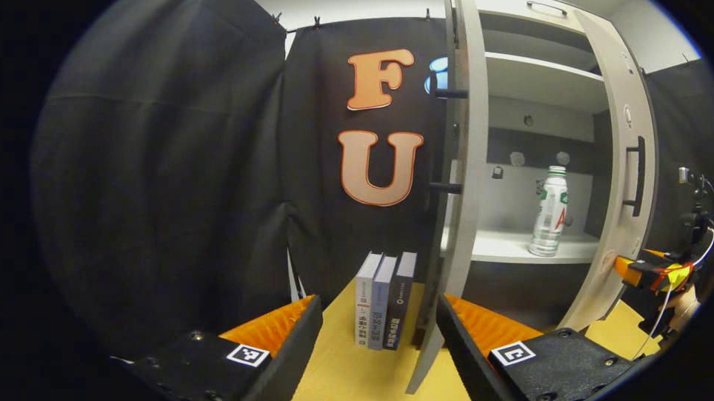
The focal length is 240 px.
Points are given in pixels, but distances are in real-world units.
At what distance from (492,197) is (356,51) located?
0.866m

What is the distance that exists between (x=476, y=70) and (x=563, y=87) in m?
0.510

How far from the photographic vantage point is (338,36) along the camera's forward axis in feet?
2.825

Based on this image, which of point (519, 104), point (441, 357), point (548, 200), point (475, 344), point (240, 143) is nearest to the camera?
point (475, 344)

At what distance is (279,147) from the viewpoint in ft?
2.983

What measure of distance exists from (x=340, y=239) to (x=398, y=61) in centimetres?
89.9

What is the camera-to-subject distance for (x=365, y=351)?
0.507m

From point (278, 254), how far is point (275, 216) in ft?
0.577

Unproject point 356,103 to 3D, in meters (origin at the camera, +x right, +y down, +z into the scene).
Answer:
(-0.010, -0.438, 0.895)

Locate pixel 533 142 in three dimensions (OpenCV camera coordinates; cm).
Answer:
(51.6, -19.0, 54.7)

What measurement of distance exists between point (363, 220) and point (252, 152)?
534 millimetres

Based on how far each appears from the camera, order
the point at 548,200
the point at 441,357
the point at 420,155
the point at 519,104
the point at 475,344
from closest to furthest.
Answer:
the point at 475,344 < the point at 548,200 < the point at 441,357 < the point at 519,104 < the point at 420,155

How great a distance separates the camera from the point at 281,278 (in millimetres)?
945

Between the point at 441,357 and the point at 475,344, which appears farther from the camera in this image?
the point at 441,357

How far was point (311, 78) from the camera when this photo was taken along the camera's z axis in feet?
2.991

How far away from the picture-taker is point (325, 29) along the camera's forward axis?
87.0cm

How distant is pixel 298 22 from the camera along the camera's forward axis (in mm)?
888

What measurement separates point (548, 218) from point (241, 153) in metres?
0.888

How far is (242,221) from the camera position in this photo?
2.534 feet

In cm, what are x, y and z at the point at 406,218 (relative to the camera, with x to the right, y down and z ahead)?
(19.5, 8.4, 94.7)

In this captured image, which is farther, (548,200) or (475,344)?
(548,200)

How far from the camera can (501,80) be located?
1.463 feet

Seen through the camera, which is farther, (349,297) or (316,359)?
(349,297)
